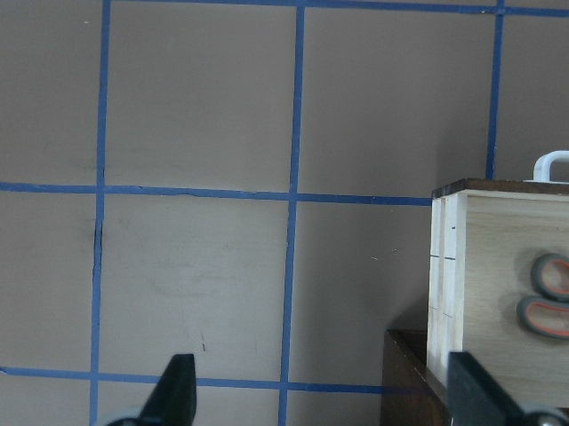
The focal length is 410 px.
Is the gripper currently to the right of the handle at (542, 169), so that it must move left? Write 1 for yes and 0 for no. 0
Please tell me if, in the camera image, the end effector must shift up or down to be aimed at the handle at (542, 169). up
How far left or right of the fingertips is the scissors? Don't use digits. right: twenty-three centimetres
